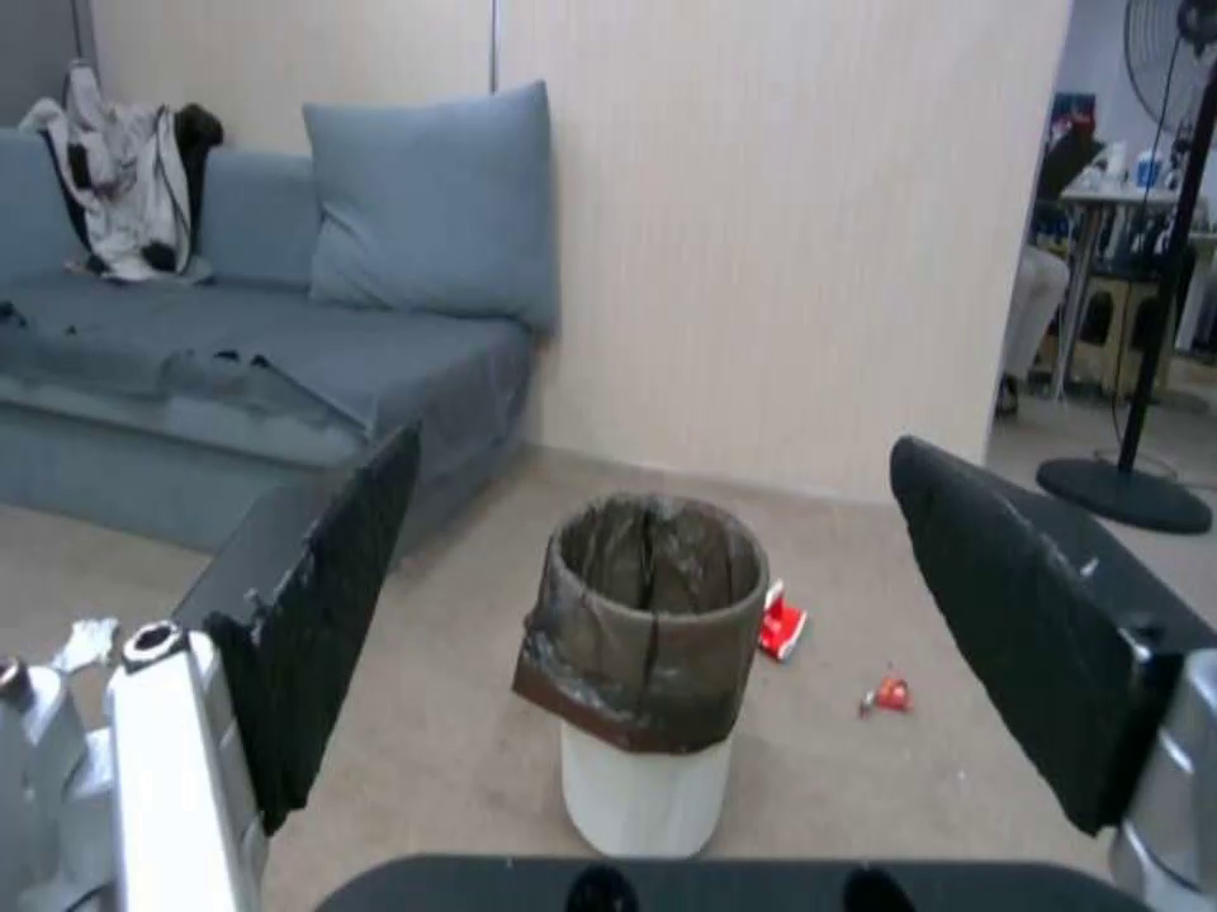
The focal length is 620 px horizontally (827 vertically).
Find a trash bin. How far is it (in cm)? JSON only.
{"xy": [644, 622], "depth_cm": 58.5}
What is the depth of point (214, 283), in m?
1.745
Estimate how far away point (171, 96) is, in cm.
183.3
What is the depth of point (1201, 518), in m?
1.640
